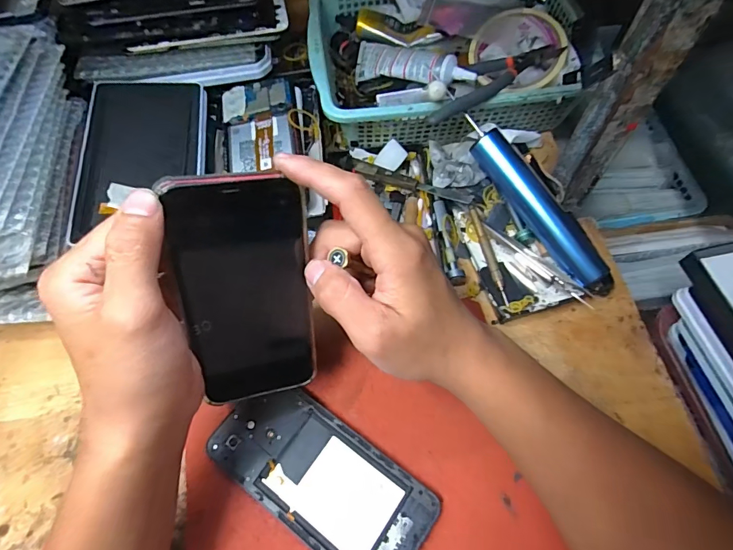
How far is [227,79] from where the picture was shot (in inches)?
16.46

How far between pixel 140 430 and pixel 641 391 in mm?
344

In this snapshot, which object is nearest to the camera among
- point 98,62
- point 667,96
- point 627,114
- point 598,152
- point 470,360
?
point 470,360

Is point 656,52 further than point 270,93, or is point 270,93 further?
point 270,93

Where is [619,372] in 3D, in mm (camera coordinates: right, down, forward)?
(203, 78, 330)

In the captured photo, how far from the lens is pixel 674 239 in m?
0.474

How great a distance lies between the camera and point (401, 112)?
36.8 cm

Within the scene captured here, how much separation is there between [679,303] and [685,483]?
6.23 inches

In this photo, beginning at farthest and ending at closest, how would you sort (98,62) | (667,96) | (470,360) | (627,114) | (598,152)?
(667,96) → (98,62) → (598,152) → (627,114) → (470,360)

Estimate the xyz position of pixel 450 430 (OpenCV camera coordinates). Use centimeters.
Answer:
(6.4, 11.7, 31.1)

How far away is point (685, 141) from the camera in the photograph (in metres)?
0.533

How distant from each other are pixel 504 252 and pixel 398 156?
139 mm

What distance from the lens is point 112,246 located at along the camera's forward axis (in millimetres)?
187

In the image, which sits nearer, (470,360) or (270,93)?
(470,360)

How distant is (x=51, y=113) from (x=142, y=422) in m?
0.283

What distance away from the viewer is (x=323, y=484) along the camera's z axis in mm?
369

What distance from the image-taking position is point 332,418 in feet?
1.033

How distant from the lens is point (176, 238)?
0.222m

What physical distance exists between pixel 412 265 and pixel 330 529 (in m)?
0.262

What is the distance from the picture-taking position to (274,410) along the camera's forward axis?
0.320 metres

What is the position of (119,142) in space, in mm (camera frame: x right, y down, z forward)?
(-223, -119, 383)

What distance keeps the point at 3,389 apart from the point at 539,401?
419 millimetres

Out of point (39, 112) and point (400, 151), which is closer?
point (39, 112)
